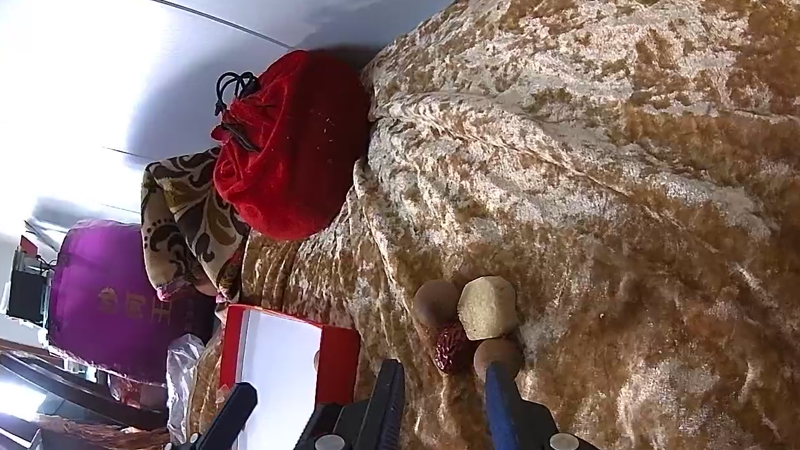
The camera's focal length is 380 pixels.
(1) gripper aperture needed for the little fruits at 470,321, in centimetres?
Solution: 2.9 cm.
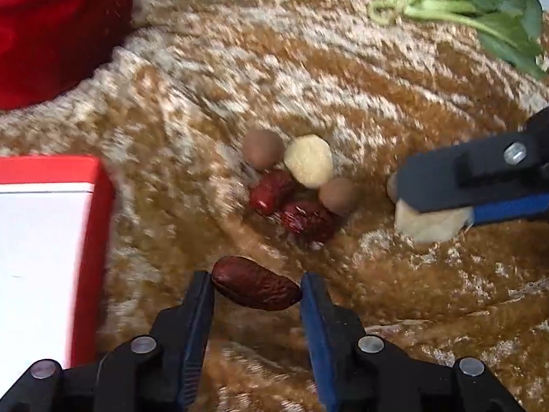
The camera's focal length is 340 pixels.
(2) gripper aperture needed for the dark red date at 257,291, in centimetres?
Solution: 1.6 cm.
